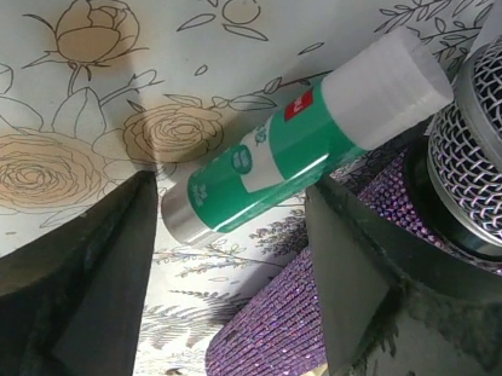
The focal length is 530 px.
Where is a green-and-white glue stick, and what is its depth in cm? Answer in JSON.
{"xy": [386, 91], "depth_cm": 10.4}
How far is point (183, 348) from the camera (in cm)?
31.1
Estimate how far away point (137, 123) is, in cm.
13.1
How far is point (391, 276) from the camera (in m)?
0.071
